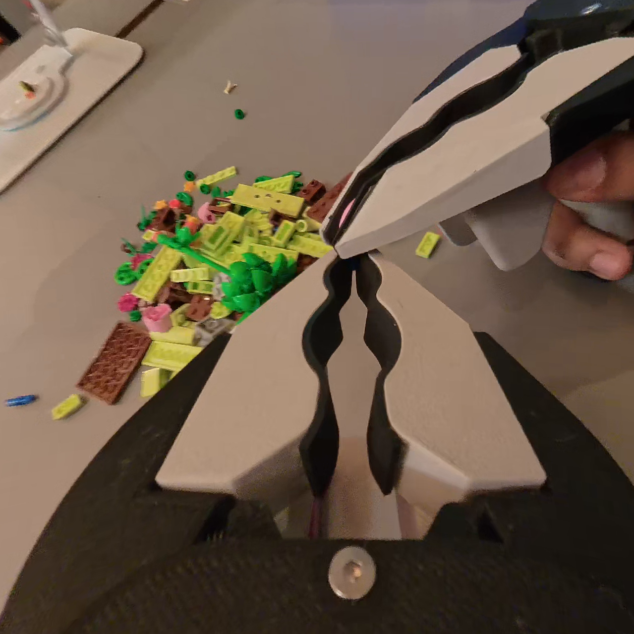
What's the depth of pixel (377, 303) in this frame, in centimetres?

About 10.7 centimetres.

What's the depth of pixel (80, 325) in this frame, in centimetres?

About 29.6 centimetres.

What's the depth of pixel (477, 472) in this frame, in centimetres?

About 6.5 centimetres.

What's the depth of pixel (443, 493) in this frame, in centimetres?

About 6.6 centimetres.

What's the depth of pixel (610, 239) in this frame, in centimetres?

About 15.1 centimetres.

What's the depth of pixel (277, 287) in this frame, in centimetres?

About 22.8 centimetres.

